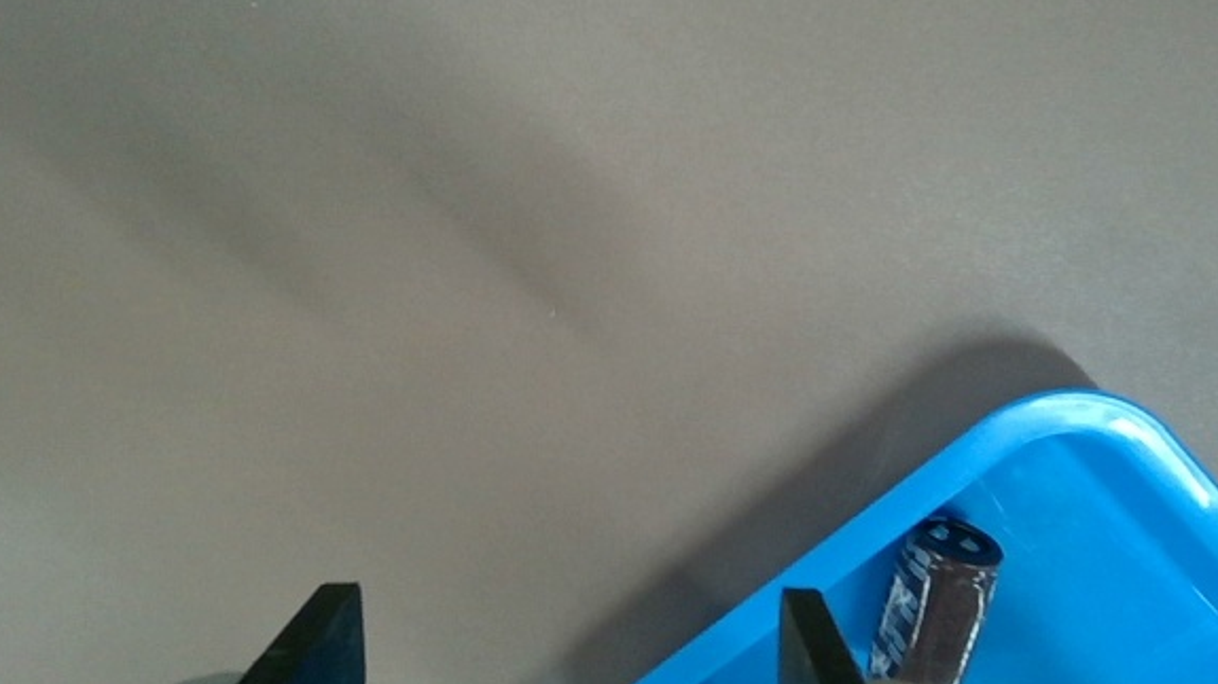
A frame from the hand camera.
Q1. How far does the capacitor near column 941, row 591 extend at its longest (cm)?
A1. 5.4 centimetres

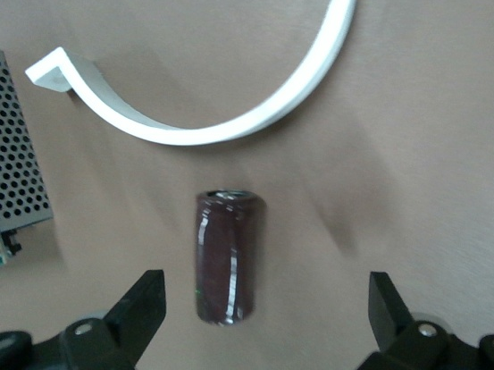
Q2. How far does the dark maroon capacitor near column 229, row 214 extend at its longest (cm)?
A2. 6.5 centimetres

